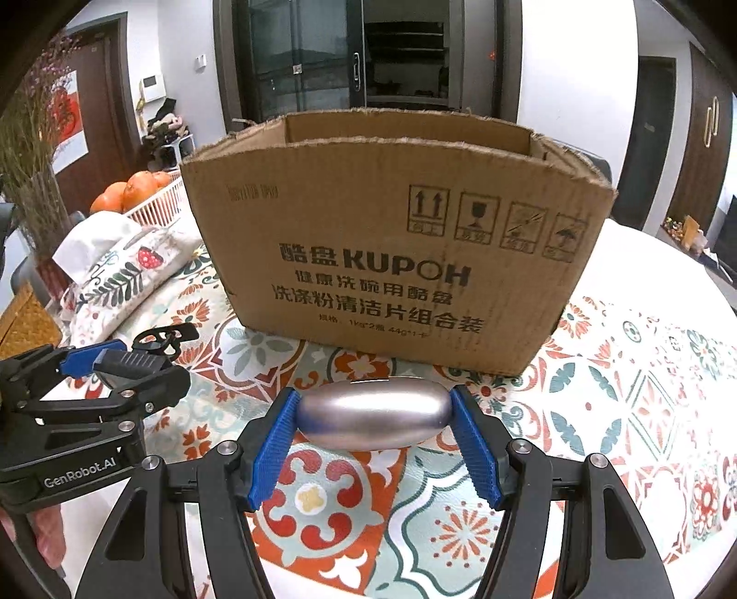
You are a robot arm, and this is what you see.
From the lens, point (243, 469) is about 0.068 metres away.
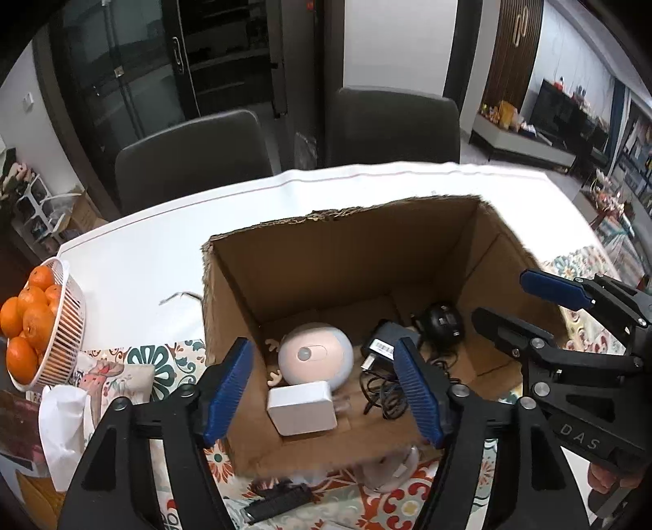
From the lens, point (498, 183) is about 0.454 metres away.
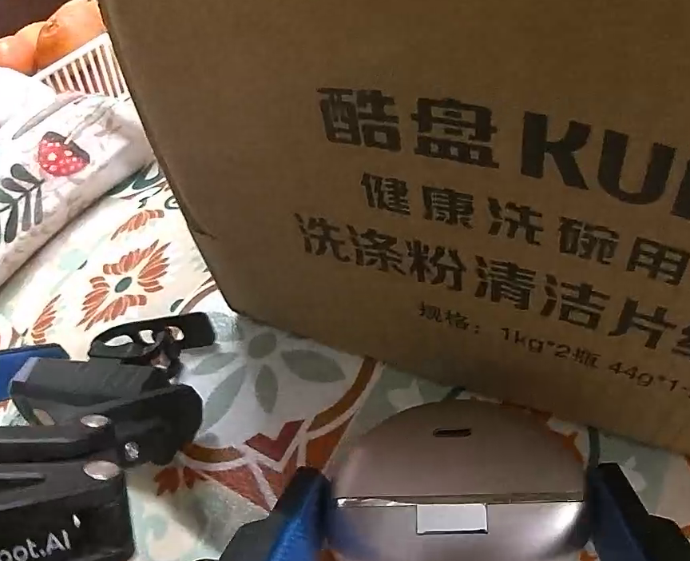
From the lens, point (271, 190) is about 0.116 metres away.
